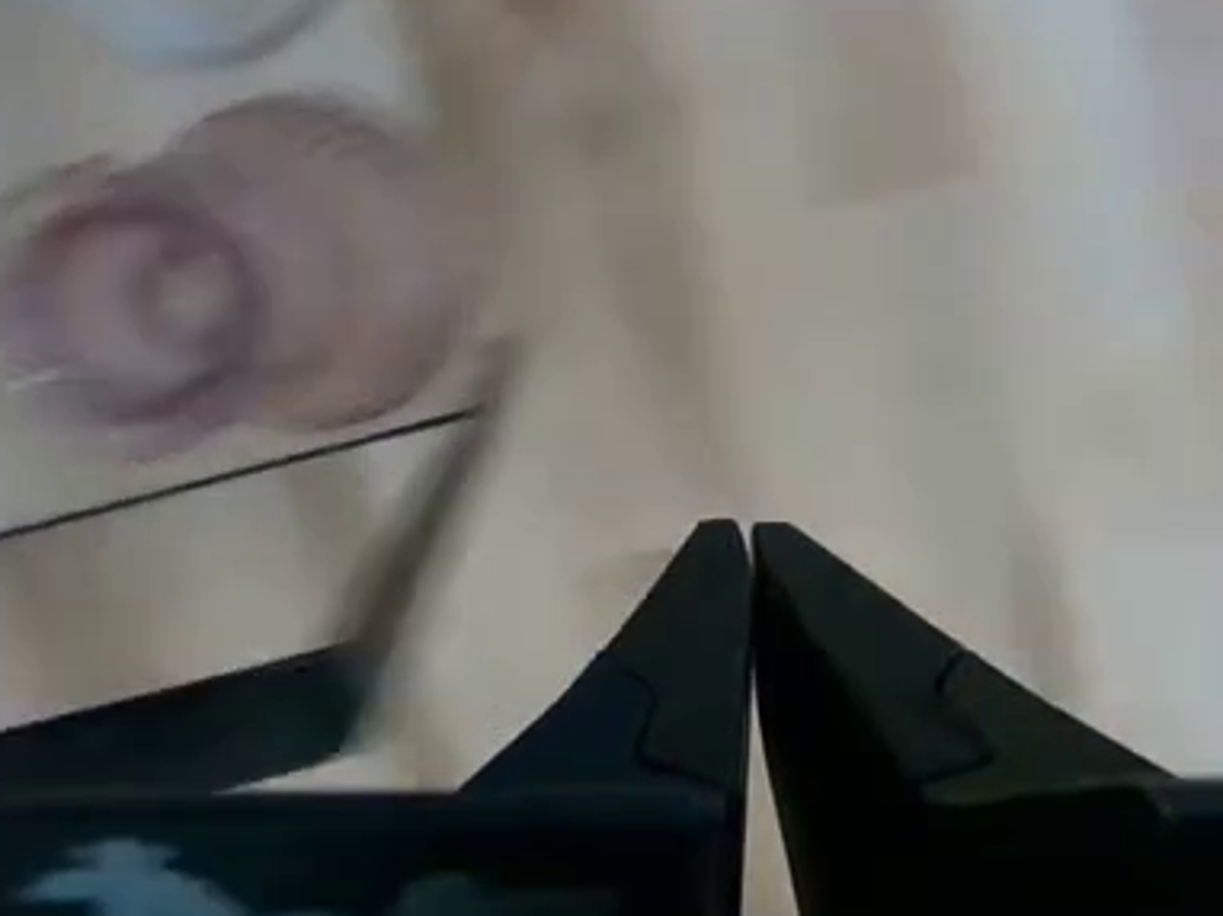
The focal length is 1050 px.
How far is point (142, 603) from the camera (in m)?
0.279
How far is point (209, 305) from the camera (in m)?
0.238
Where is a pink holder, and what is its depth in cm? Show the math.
Position in the image: (177, 283)
Endpoints: (10, 371), (442, 210)
Span in pixels = √((442 - 10)² + (371 - 210)²) = 461 px
Real span ≈ 11.0 cm
Distance = focal length × real span / span in pixels = 1050 × 11.0 / 461 = 25.1 cm
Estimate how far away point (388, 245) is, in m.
0.265
